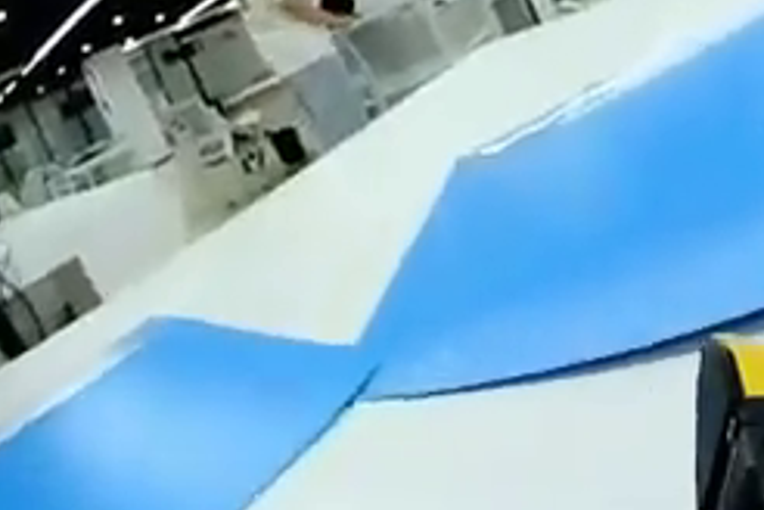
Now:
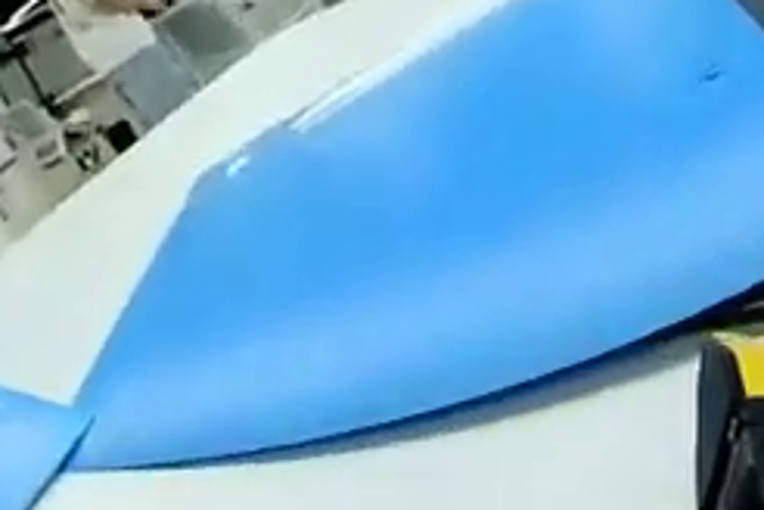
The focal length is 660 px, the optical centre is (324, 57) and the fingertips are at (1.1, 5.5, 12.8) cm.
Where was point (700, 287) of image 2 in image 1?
out of view
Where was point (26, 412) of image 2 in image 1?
[304, 354]
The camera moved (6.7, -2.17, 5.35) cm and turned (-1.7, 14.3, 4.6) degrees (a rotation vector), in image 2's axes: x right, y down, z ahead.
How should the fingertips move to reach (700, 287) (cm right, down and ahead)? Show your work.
Same point in image 1: out of view, so can't triangulate
Depth ≈ 13.8 cm
Right of the camera ≈ 9.4 cm
Down from the camera ≈ 5.7 cm
From the fingertips = (right, down, depth) − fingertips = (9.4, 5.7, 13.8) − (1.1, 5.5, 12.8) = (8.3, 0.2, 1.0) cm
Between the fingers? no
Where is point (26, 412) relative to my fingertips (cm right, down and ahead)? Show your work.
Same point in image 1: (304, 354)
Lens distortion: too large to triangulate
Depth ≈ 27.9 cm
Right of the camera ≈ -15.4 cm
Down from the camera ≈ 18.3 cm
From the fingertips = (right, down, depth) − fingertips = (-15.4, 18.3, 27.9) − (1.1, 5.5, 12.8) = (-16.5, 12.8, 15.1) cm
Between the fingers? no
